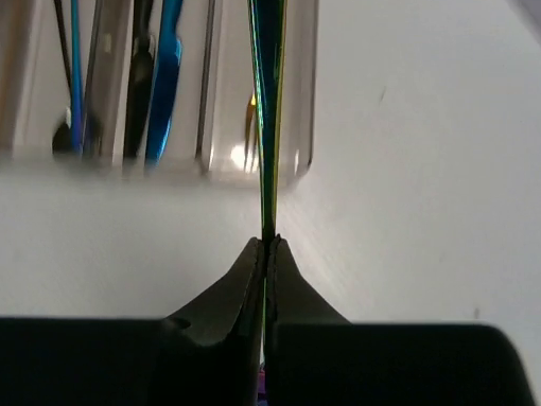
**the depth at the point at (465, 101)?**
37.6 cm

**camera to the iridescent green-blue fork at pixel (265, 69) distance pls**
11.6 cm

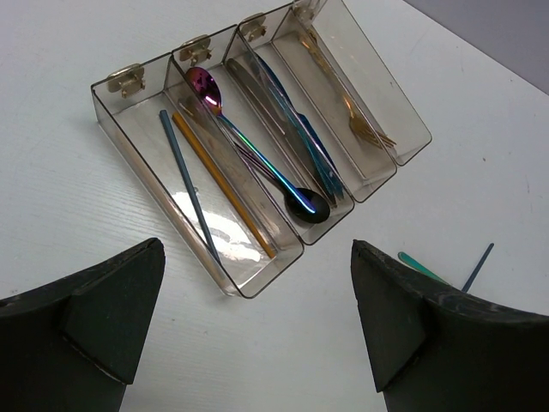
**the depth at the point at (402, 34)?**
53.6 cm

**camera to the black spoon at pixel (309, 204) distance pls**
38.9 cm

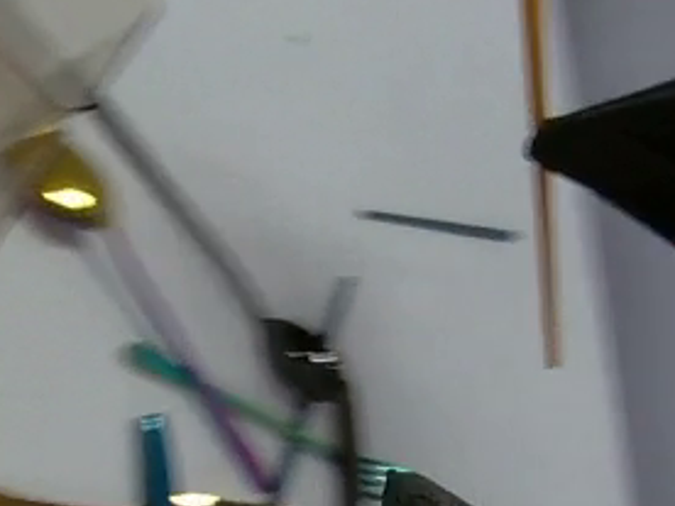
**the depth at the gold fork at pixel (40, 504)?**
35.7 cm

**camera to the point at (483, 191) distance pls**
73.3 cm

